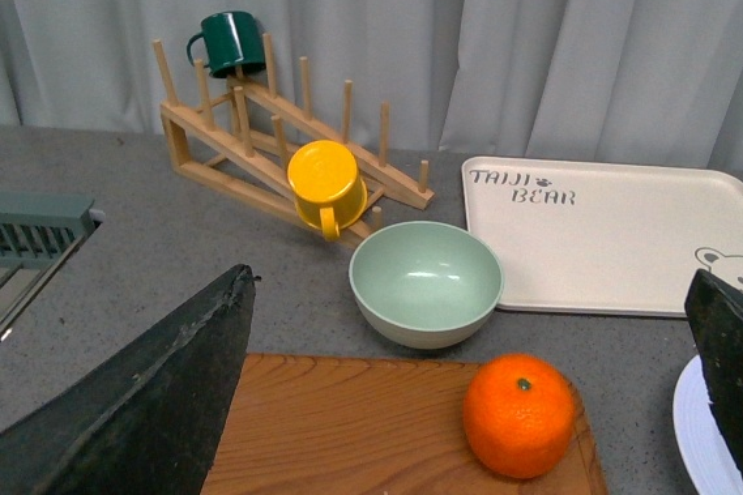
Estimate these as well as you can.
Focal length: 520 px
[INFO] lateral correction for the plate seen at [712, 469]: right
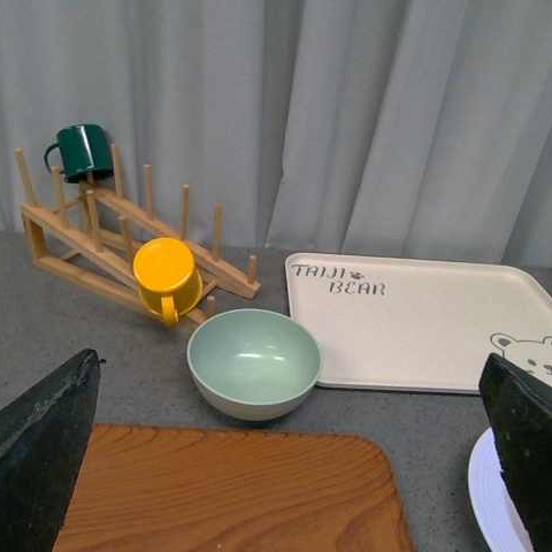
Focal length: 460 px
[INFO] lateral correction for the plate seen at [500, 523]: right
